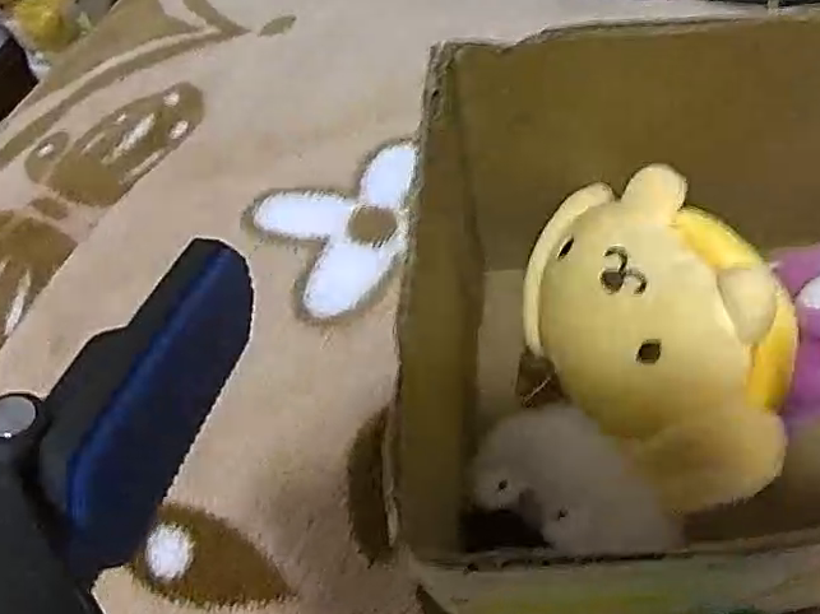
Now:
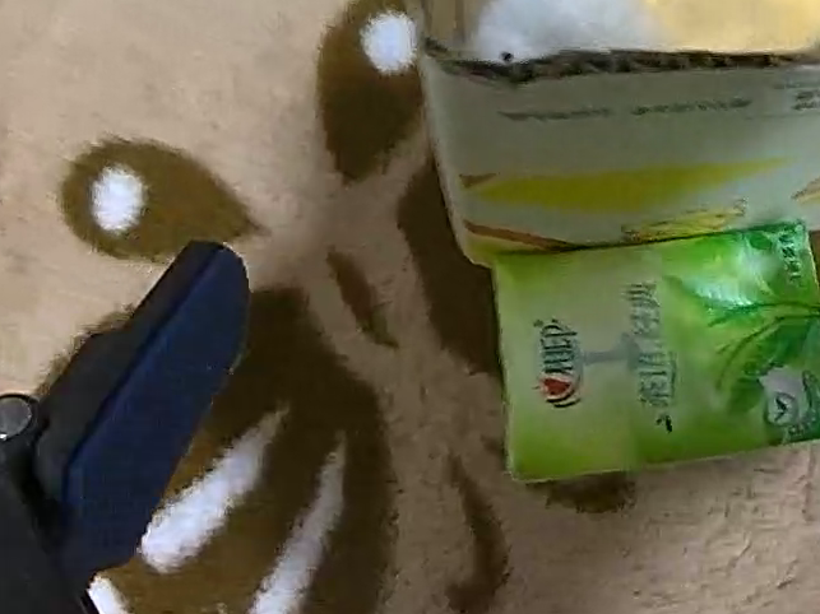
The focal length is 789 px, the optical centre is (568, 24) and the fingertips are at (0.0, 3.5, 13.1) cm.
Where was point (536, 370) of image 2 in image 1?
out of view
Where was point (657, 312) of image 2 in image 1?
out of view
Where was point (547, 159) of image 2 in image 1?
[527, 591]
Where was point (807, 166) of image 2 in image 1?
[769, 577]
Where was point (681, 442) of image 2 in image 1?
out of view
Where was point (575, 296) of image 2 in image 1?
out of view
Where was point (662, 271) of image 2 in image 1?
out of view
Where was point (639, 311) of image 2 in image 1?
out of view
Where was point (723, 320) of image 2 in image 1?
out of view
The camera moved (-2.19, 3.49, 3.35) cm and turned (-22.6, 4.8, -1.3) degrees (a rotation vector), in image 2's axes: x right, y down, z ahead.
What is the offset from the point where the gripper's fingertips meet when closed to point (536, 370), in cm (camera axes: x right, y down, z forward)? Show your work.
In image 1: out of view, so can't triangulate
Estimated depth ≈ 16.0 cm
Right of the camera ≈ -0.7 cm
Down from the camera ≈ 7.5 cm
From the fingertips = (right, down, depth) - fingertips = (-0.7, 7.5, 16.0) - (0.0, 3.5, 13.1) = (-0.7, 4.0, 2.9) cm
Between the fingers? no
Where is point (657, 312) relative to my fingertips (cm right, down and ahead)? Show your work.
In image 1: out of view, so can't triangulate
Estimated depth ≈ 16.5 cm
Right of the camera ≈ 1.9 cm
Down from the camera ≈ 6.4 cm
From the fingertips = (right, down, depth) - fingertips = (1.9, 6.4, 16.5) - (0.0, 3.5, 13.1) = (1.9, 2.9, 3.4) cm
Between the fingers? no
